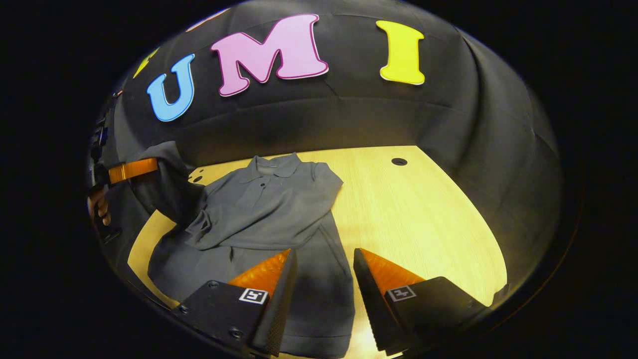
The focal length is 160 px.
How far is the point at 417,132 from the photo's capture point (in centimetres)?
53.8

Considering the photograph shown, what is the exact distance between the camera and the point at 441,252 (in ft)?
0.672

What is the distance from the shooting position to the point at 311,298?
18.3 cm

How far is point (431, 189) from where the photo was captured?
1.187 ft

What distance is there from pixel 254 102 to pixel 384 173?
0.496m

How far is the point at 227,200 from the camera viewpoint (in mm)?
433

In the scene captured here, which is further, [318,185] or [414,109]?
[414,109]

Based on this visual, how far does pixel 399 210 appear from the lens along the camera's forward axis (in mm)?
316

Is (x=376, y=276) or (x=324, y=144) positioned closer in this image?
(x=376, y=276)

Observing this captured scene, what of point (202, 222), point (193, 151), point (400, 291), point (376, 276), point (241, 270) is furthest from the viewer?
point (193, 151)

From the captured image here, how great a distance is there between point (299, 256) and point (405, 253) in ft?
0.622

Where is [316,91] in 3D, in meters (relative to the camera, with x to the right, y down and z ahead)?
(-0.010, -0.331, 0.429)

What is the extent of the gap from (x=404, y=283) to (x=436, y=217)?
291mm

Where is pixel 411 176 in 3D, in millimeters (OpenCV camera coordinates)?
(275, -25, 422)

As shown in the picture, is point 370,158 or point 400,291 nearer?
point 400,291

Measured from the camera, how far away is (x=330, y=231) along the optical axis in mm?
294

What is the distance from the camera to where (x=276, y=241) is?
0.901ft

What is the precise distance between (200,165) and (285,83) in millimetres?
627

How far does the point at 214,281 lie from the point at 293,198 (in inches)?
10.72

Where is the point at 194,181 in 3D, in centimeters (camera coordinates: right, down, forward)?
(-59.3, -1.2, 58.5)

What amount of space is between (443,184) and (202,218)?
0.693m

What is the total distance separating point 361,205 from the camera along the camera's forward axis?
35.1 centimetres

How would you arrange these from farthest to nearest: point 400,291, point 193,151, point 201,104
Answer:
point 193,151, point 201,104, point 400,291
